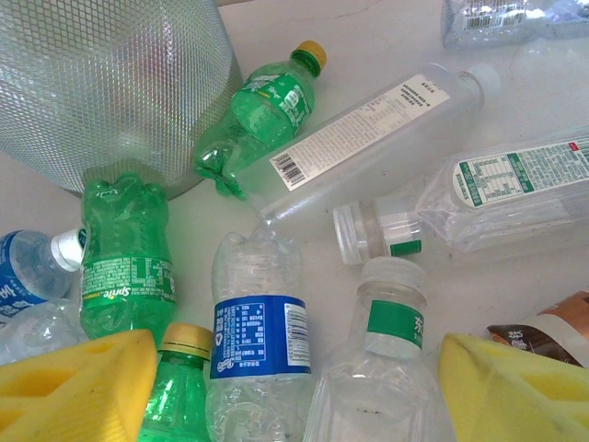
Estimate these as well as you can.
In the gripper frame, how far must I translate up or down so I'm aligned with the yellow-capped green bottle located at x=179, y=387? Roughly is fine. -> Down 102 millimetres.
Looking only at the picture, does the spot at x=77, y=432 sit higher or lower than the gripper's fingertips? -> Lower.
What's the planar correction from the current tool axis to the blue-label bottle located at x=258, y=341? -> Left 20 millimetres / down 69 millimetres.
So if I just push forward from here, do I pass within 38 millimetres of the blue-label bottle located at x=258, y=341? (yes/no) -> No.
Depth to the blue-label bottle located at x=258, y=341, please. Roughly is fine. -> About 190 millimetres.
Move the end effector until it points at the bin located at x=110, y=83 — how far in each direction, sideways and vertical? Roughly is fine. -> Left 118 millimetres / up 48 millimetres.
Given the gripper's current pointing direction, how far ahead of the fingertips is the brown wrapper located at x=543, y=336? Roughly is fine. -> About 62 millimetres.
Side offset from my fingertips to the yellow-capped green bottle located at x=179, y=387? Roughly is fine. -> Left 65 millimetres.
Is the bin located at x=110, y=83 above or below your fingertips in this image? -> Above.
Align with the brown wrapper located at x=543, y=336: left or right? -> Right.
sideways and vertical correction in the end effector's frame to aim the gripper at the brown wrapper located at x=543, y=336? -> Right 119 millimetres / down 55 millimetres.
